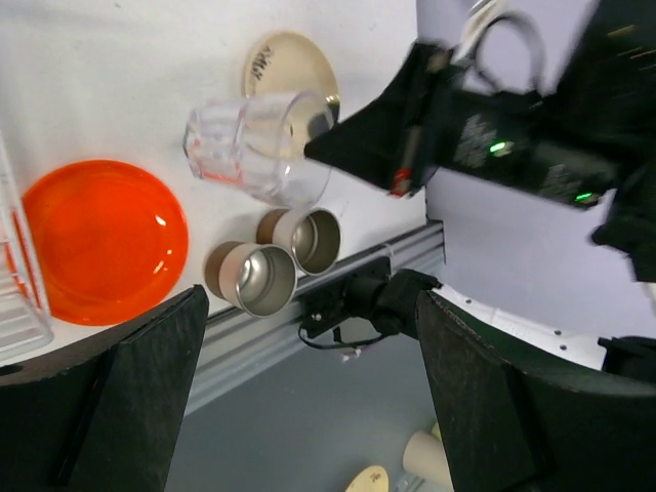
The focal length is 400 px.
<question>Is the gripper going to be short of the cream brown-banded cup at (x=251, y=276) even after moving 40 cm in the direction it points? Write 1 for yes and 0 for no.</question>
<answer>0</answer>
<question>Is the plate at (x=108, y=224) inside 10 cm of the manipulator's finger tips? Write 1 for yes and 0 for no.</question>
<answer>0</answer>
<question>how far left or right do the fingers have to go to be in line with the cream brown-banded cup at (x=251, y=276)
Tell me briefly.</question>
<answer>About 8.5 cm left, I think.</answer>
